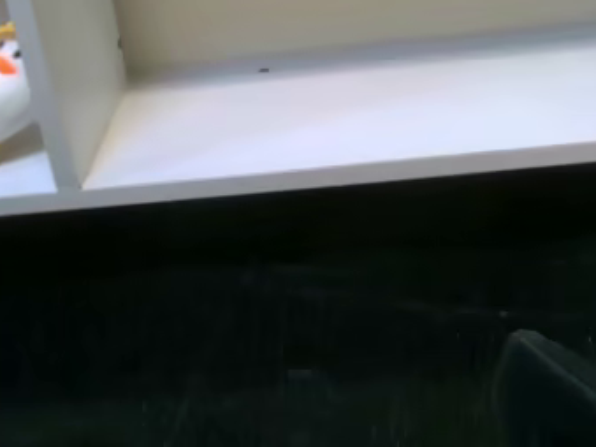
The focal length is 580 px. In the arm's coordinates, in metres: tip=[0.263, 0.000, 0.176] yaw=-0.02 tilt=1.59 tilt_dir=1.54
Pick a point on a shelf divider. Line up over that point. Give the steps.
Shelf divider: at (43, 11)
Where the gripper would land: below the image
Offset right in the image ≈ -0.091 m
Offset up in the image ≈ 0.209 m
Image right, in the arm's axes = (cos(yaw), sin(yaw)) = (cos(-0.02), sin(-0.02)) = (1.000, -0.020)
Image up, in the arm's axes = (-sin(yaw), cos(yaw)) = (0.020, 1.000)
Move = offset right × image right + offset up × image up = -0.091 × (1.000, -0.020) + 0.209 × (0.020, 1.000) = (-0.087, 0.211) m
Target = tip + move = (0.263, 0.000) + (-0.087, 0.211) = (0.176, 0.211) m
Length of the move = √((-0.087)² + 0.211²) = 0.228 m
Lined up already (within 0.02 m)? 0.228 ≥ 0.02, so no
